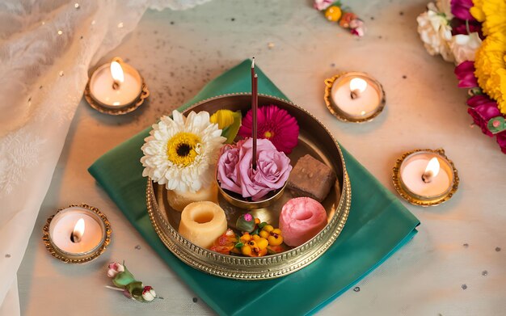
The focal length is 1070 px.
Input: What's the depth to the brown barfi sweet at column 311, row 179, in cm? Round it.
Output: about 99 cm
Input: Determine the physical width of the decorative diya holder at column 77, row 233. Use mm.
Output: about 56 mm
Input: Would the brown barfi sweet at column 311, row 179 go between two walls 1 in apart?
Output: no
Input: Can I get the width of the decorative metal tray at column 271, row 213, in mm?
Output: about 179 mm
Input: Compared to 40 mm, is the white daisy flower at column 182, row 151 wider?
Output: yes
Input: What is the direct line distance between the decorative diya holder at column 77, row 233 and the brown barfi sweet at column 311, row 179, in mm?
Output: about 227 mm
